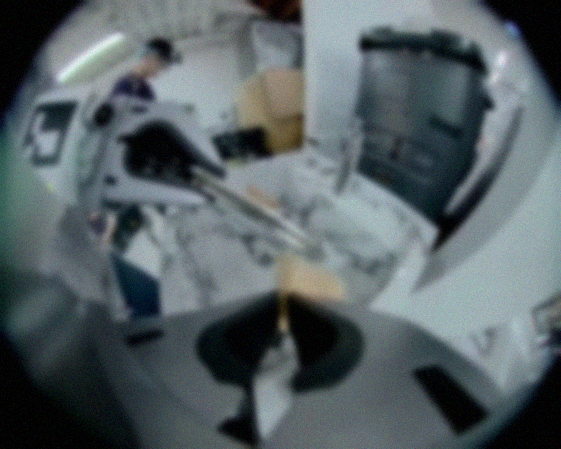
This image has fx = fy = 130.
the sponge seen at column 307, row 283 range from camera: 4.5 inches
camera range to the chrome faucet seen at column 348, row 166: 9.8 inches
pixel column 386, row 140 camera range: 15.9 inches
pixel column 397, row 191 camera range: 18.3 inches
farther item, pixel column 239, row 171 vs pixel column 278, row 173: Pixel column 278, row 173
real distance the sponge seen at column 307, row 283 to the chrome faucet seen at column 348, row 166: 9.9 inches
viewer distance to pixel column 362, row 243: 10.3 inches
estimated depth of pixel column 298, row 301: 3.4 inches
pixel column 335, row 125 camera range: 26.3 inches
